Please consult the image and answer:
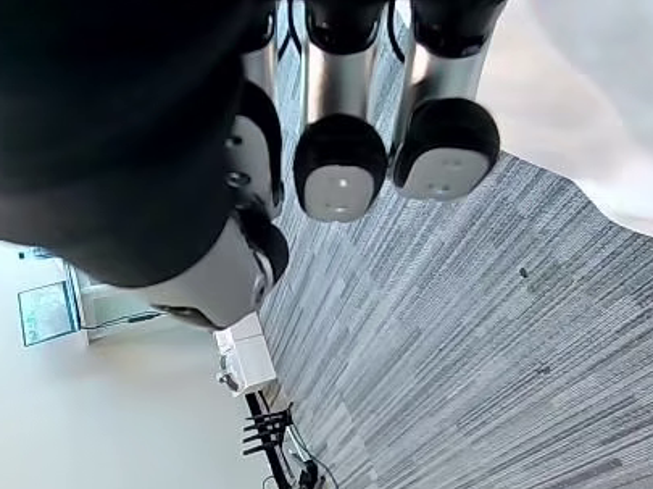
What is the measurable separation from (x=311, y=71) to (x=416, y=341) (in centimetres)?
122.3

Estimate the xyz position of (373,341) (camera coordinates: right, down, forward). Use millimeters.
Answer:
(143, 297, 1483)

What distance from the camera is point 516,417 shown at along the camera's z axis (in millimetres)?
1032

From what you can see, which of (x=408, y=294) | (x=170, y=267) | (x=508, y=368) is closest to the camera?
(x=170, y=267)

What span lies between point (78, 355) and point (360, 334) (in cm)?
135.1

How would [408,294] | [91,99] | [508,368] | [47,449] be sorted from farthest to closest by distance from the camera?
[47,449] > [408,294] > [508,368] > [91,99]

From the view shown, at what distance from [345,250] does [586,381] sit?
31.17 inches

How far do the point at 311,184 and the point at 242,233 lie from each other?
36mm

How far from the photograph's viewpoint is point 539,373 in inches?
38.28

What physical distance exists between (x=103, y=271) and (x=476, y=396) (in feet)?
3.825

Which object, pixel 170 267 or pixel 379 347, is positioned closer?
pixel 170 267

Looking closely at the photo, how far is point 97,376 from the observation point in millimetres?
2082

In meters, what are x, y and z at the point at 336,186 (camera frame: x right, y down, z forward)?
(0.002, -0.015, 0.126)

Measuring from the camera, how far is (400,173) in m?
0.121

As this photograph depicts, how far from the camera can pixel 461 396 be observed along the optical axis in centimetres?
116.7

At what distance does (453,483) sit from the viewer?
1.240m

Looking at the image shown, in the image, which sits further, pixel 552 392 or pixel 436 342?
pixel 436 342

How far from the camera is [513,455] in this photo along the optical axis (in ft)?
3.464

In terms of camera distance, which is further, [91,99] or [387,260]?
[387,260]

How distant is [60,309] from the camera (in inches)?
81.83

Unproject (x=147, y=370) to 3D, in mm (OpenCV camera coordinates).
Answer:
(-825, 580, 2175)

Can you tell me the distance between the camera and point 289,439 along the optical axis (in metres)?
2.111
